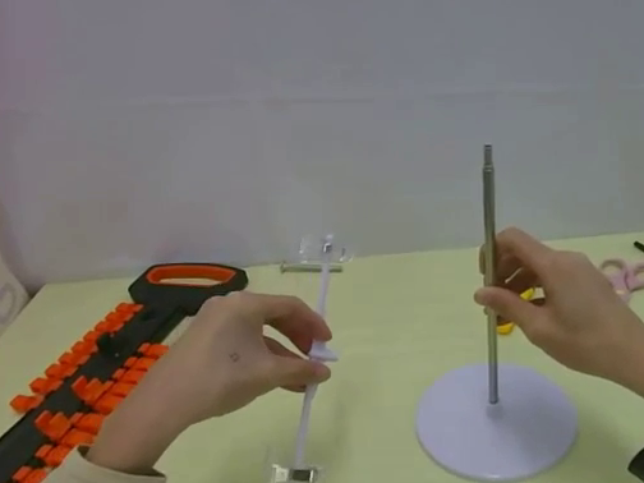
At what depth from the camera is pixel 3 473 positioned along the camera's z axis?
0.51 metres

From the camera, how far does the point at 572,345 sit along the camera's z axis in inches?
13.33

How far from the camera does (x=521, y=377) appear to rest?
483mm

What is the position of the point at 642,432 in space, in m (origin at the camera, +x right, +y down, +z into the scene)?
(0.238, 0.159, 0.422)

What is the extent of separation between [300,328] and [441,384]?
0.16m

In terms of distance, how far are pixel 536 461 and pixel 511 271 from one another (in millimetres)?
162

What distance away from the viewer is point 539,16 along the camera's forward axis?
56.0 cm

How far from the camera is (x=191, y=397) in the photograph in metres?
0.34

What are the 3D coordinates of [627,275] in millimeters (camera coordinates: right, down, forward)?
(318, 39, 597)

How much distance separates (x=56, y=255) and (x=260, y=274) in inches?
9.01

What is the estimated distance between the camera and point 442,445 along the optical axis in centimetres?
45.8

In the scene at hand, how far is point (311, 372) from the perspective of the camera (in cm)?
40.4

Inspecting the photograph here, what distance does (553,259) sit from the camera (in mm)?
356

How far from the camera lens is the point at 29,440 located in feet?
1.76

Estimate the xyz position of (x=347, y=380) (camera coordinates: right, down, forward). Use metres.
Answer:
(0.023, 0.138, 0.544)
